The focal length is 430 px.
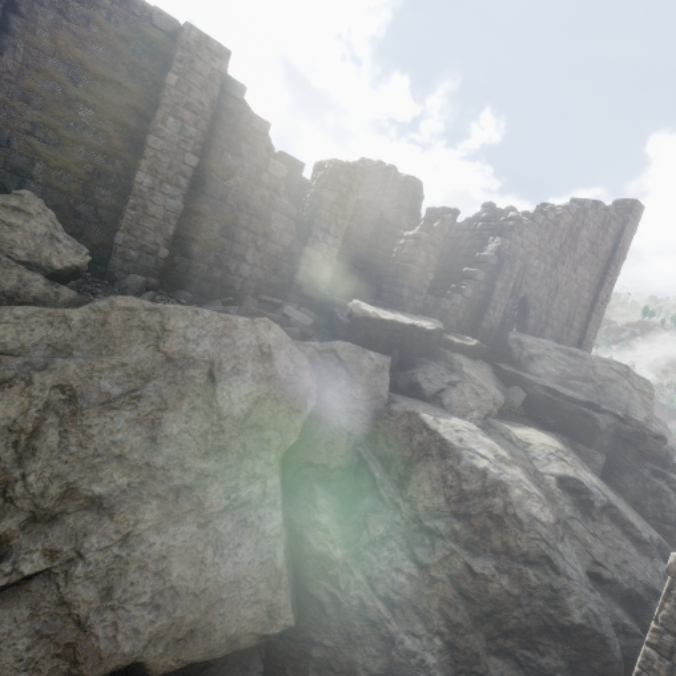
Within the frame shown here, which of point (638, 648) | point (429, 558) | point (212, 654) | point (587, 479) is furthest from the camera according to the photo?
point (587, 479)

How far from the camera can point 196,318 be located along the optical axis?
334 inches

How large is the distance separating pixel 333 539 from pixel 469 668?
3074mm

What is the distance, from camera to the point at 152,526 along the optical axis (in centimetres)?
706

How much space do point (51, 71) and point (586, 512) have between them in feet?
55.1

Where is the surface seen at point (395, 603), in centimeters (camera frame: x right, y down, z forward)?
(102, 470, 774)

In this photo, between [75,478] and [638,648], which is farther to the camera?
[638,648]

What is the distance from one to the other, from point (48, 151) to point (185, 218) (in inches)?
137

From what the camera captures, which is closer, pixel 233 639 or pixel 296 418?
pixel 233 639

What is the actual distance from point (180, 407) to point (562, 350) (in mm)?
17248

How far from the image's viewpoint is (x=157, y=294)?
36.0 feet

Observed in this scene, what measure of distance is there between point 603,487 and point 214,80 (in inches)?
617

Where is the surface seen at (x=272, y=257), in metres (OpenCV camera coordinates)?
(-2.15, -2.65, 13.77)

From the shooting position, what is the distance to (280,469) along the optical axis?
8432mm

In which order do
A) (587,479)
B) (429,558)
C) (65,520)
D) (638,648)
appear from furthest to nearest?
(587,479)
(638,648)
(429,558)
(65,520)

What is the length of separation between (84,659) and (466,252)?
20.9 metres

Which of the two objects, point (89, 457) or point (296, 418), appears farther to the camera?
point (296, 418)

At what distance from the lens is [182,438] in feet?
25.2

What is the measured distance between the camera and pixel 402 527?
871 centimetres

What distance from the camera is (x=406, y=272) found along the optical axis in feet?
55.0

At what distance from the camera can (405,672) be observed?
7.54 metres

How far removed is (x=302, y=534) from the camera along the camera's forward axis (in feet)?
27.6

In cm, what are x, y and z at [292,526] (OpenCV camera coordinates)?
(-91, 369, 847)
